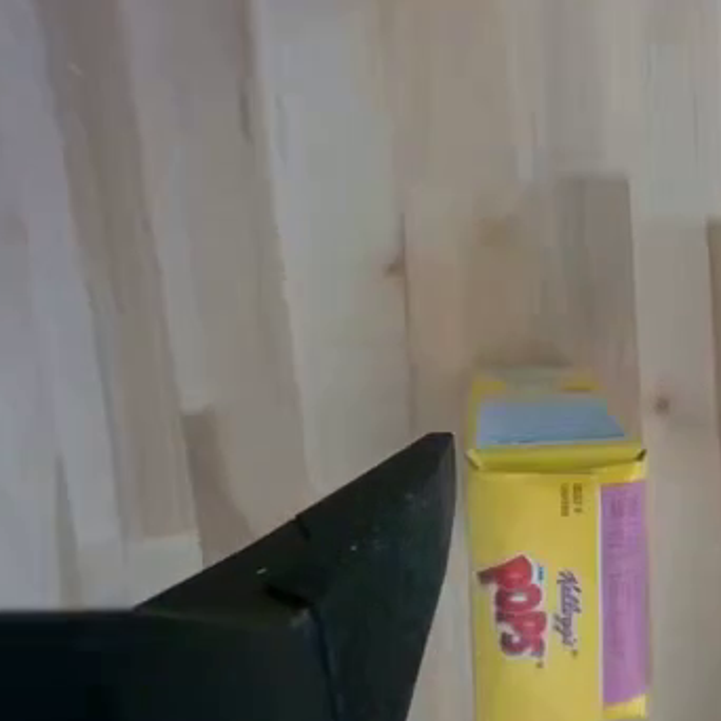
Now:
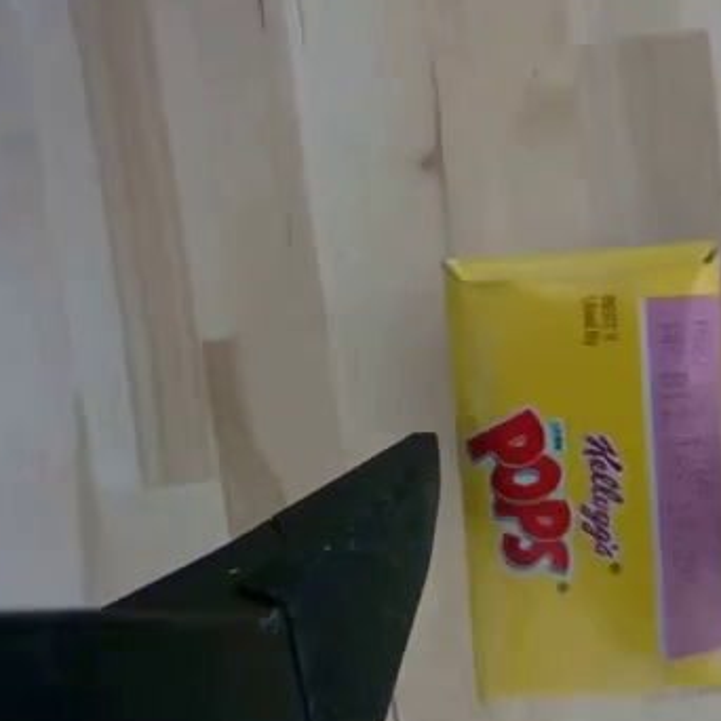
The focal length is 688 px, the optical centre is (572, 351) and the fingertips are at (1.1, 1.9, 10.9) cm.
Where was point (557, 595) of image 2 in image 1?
[535, 670]
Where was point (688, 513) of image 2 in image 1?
[621, 617]
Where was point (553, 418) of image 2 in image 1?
[538, 560]
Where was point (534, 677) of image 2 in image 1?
out of view
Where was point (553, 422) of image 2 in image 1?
[538, 563]
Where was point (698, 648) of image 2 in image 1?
[623, 698]
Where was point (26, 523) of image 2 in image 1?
[6, 572]
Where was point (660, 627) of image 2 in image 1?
[601, 687]
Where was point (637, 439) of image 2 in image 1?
[592, 572]
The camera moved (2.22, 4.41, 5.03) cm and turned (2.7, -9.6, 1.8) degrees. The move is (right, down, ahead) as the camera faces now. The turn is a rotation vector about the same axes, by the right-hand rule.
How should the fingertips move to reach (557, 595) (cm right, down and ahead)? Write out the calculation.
Match in image 1: (535, 670)
Lens distortion: small
With the camera's turn undone = (535, 670) rotated by (-2.7, 9.6, -1.8) degrees = (662, 712)
Parallax in y = 712 - 595 = 117 px
Pixels from centre = 712 - 351 = 361 px
Depth = (focal length · move down - pixels from centre · move ahead) / parallax = (688 · 4.41 - 361 · 5.03) / 117 = (3034.08 - 1815.83) / 117 = 1218.25 / 117 = 10.4 cm
Right of the camera = (x - centre x) · depth / focal length = (557 - 572) · 10.4 / 688 = -0.2 cm
Down from the camera = (y - centre y) · depth / focal length = (595 - 351) · 10.4 / 688 = 3.7 cm
Offset = (right, down, depth) - fingertips = (-0.2, 3.7, 10.4) - (1.1, 1.9, 10.9) = (-1.3, 1.8, -0.5) cm
Between the fingers? maybe
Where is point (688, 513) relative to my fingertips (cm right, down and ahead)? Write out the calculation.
Match in image 1: (621, 617)
Lens distortion: small
With the camera's turn undone = (621, 617) rotated by (-2.7, 9.6, -1.8) degrees = (751, 660)
Parallax in y = 660 - 513 = 147 px
Pixels from centre = 660 - 351 = 309 px
Depth = (focal length · move down - pixels from centre · move ahead) / parallax = (688 · 4.41 - 309 · 5.03) / 147 = (3034.08 - 1554.27) / 147 = 1479.81 / 147 = 10.1 cm
Right of the camera = (x - centre x) · depth / focal length = (688 - 572) · 10.1 / 688 = 1.7 cm
Down from the camera = (y - centre y) · depth / focal length = (513 - 351) · 10.1 / 688 = 2.4 cm
Offset = (right, down, depth) - fingertips = (1.7, 2.4, 10.1) - (1.1, 1.9, 10.9) = (0.6, 0.5, -0.8) cm
Between the fingers? yes
